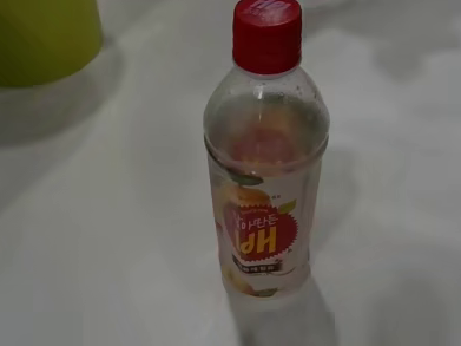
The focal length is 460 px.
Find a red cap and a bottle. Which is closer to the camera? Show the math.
Red cap: pixel (265, 32), depth: about 19.2 cm
Bottle: pixel (265, 155), depth: about 22.9 cm
Depths: 19.2 < 22.9
Answer: red cap
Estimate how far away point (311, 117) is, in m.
0.23
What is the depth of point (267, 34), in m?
0.19
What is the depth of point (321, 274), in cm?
36.0
